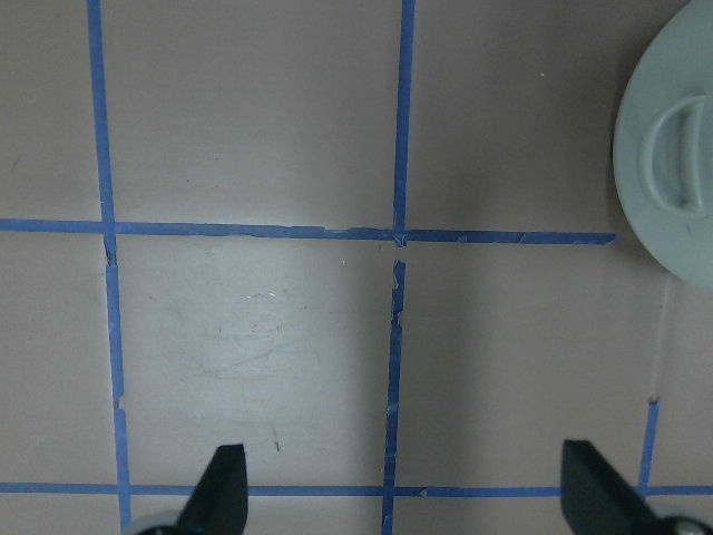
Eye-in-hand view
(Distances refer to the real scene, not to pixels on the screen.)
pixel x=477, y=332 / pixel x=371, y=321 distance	93 millimetres
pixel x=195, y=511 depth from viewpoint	113 millimetres
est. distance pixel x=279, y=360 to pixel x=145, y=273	133 millimetres
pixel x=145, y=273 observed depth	428 millimetres
